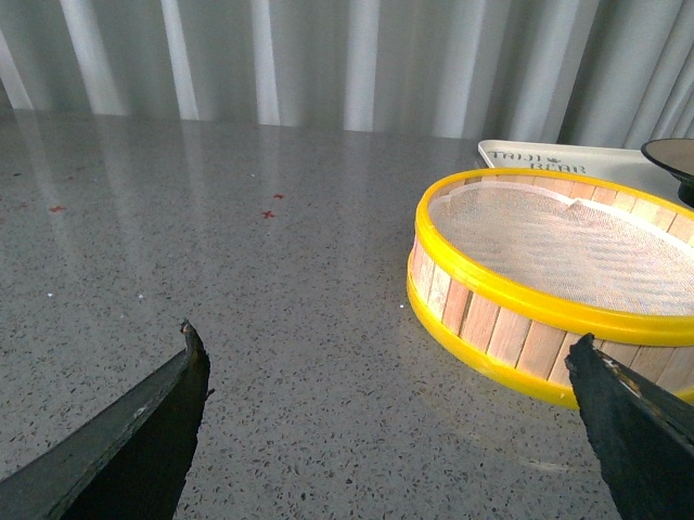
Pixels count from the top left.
Q: Is the tool tip left of the empty yellow-rimmed bamboo steamer near <553, 272>? Write 1 for yes and 0 for no.
A: 1
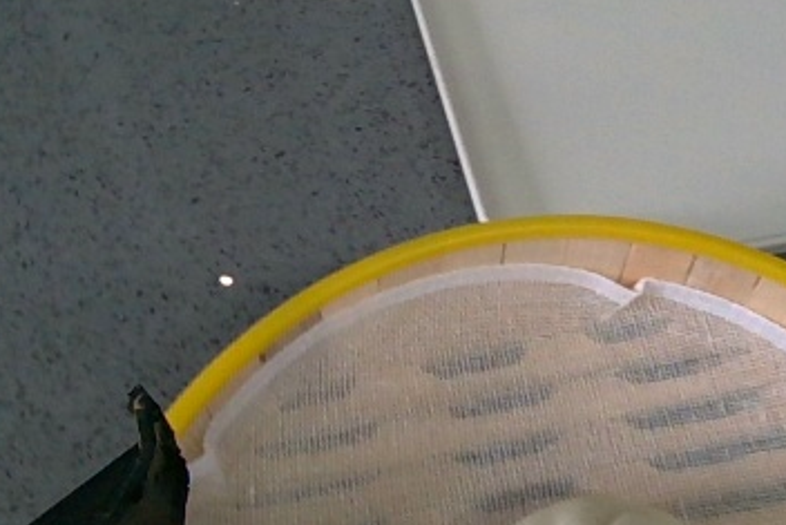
Q: Is the tool tip left of the tray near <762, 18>? Write 1 for yes and 0 for no.
A: 1
